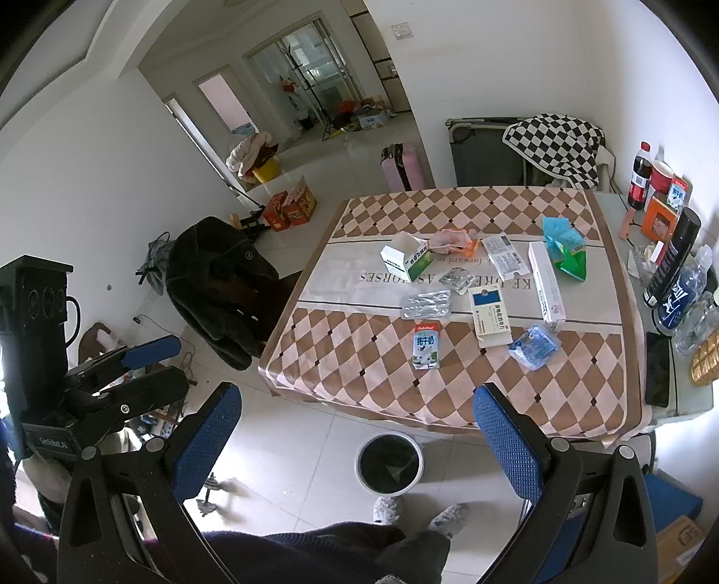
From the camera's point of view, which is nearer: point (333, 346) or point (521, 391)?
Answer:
point (521, 391)
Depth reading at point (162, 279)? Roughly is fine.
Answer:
176 centimetres
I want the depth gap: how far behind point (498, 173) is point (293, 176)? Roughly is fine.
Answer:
208 centimetres
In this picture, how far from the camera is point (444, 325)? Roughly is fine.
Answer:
57 centimetres
